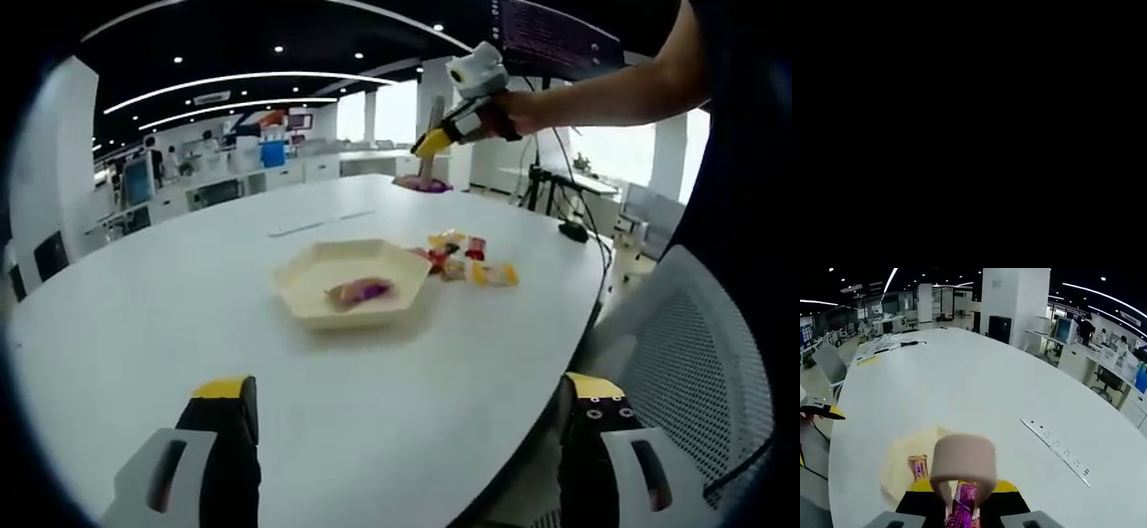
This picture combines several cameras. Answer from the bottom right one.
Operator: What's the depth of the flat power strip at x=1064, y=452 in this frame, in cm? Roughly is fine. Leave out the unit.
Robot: 36
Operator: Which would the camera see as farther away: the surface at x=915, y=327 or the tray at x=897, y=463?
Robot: surface at x=915, y=327
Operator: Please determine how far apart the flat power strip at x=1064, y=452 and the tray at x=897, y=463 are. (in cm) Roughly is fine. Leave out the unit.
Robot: 43
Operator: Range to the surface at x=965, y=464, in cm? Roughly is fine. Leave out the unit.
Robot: 6
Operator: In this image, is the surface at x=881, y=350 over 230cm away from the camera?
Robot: no
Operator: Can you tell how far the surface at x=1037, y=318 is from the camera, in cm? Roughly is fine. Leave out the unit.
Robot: 226
